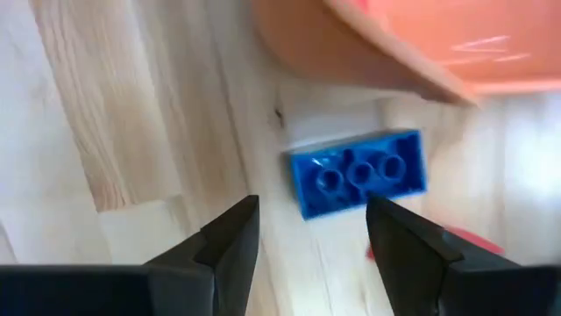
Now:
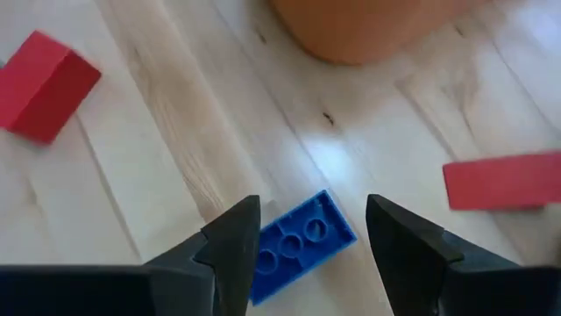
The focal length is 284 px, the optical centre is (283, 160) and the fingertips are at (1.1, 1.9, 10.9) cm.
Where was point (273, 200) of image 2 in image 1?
[181, 195]
